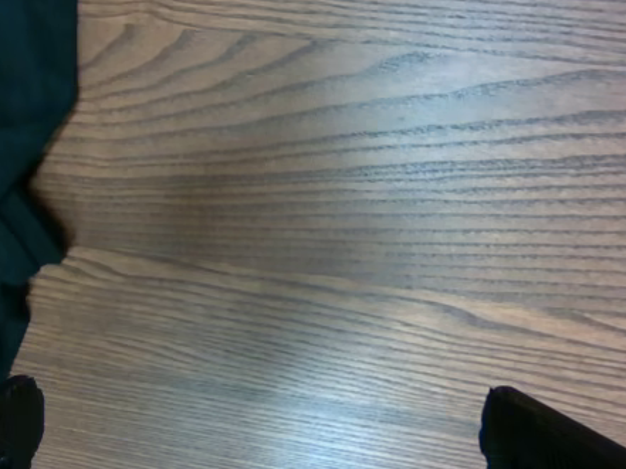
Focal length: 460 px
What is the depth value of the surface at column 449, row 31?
Roughly 23.2 centimetres.

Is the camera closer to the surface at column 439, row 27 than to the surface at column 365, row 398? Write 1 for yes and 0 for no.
1

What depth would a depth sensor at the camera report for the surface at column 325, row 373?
Around 26.6 centimetres.

